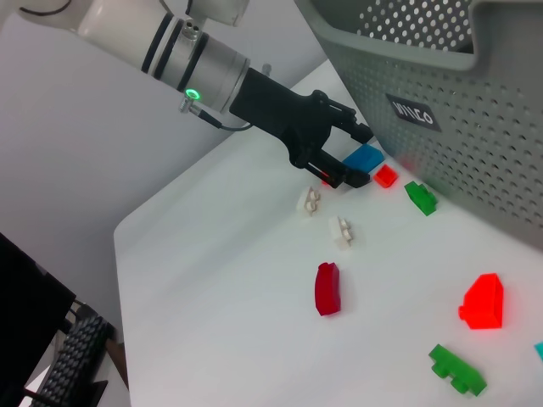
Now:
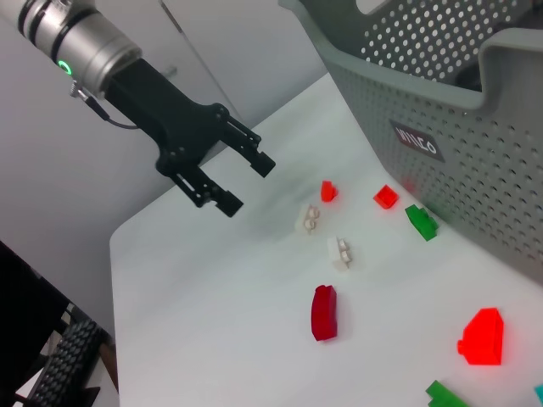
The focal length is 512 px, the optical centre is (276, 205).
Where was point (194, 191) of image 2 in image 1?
moved
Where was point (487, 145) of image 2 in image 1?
[481, 108]
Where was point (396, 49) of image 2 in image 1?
[391, 30]
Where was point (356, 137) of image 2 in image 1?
hidden
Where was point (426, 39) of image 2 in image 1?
[420, 19]
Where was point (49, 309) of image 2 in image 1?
[57, 305]
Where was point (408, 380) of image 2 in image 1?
[411, 347]
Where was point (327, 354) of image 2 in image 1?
[332, 328]
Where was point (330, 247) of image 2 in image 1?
[331, 226]
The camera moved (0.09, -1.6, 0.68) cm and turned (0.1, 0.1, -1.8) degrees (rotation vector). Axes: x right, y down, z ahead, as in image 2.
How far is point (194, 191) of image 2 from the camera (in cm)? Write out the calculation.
Same point in image 1: it moved, so can't triangulate
Estimated depth ≈ 44.6 cm
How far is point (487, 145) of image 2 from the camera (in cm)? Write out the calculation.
Same point in image 1: (481, 108)
Lens distortion: small
Without the rotation = (481, 108) rotated by (-0.1, -0.1, 1.8) degrees = (483, 115)
Disparity in y = 115 − 145 = -30 px
Pixels from centre = 115 − 205 = -90 px
Depth = (focal length × move down − pixels from centre × move ahead) ÷ disparity = (512 × (-1.6) − (-90) × 0.68) ÷ (-30) = (-819.2 − (-61.2)) ÷ (-30) = -758 ÷ (-30) = 25.3 cm
